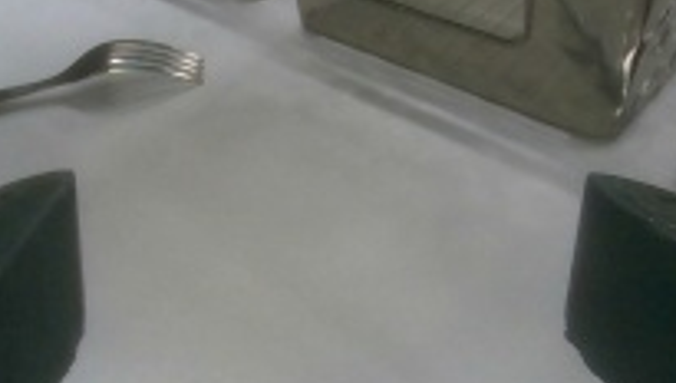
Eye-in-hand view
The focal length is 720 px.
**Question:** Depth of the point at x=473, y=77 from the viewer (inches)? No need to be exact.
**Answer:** It's 11 inches away.

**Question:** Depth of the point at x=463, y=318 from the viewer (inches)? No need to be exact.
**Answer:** It's 9 inches away.

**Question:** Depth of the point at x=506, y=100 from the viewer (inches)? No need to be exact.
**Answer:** It's 11 inches away.

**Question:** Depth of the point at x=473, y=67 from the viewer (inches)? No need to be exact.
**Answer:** It's 11 inches away.

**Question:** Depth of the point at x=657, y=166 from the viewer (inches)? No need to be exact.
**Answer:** It's 10 inches away.

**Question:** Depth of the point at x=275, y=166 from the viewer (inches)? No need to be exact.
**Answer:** It's 11 inches away.

